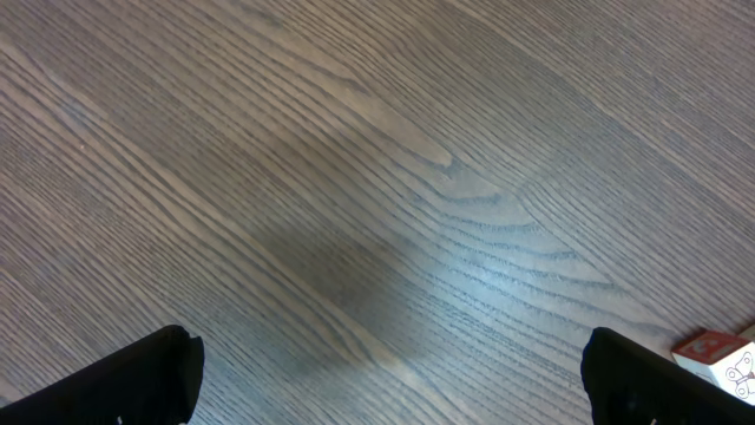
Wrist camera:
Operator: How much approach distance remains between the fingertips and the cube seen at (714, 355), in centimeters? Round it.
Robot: 9
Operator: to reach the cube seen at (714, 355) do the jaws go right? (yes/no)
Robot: yes
